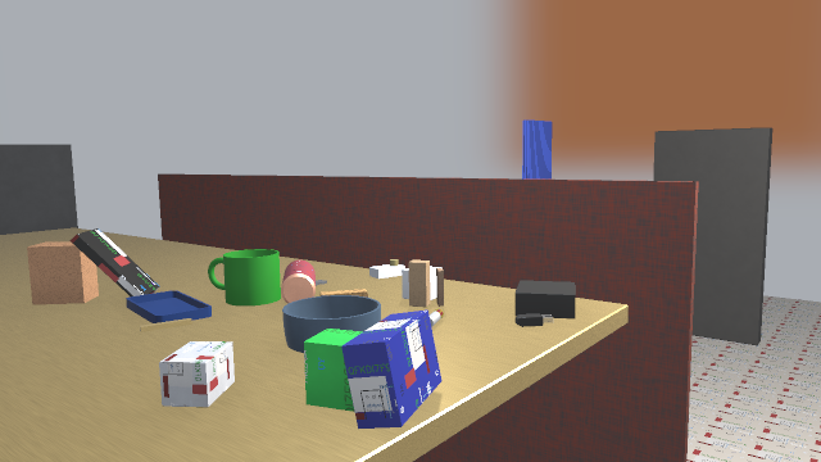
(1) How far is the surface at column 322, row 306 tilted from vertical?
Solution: 2°
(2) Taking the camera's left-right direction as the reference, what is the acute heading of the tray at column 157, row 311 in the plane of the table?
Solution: 50°
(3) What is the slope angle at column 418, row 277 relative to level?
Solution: 90°
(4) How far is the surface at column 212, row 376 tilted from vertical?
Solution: 0°
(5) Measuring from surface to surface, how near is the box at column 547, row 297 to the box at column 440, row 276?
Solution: 111 mm
